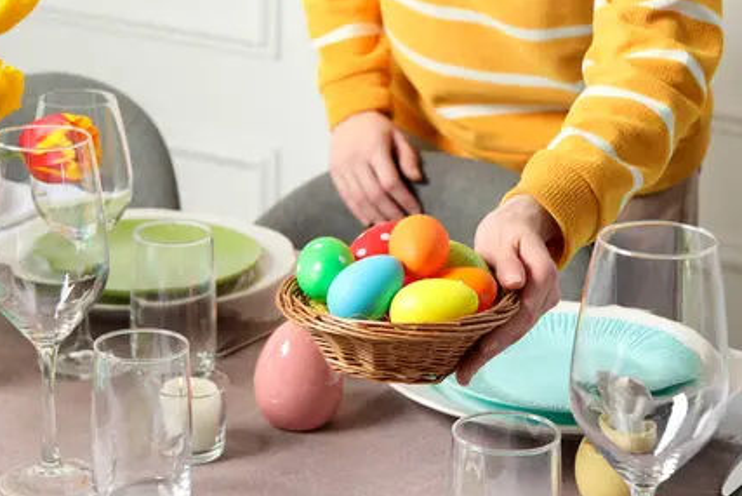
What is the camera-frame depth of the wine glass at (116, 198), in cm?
172.2
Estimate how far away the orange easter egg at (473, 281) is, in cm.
158.0
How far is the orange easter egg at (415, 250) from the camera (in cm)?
159.3
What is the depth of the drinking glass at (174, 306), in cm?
169.1
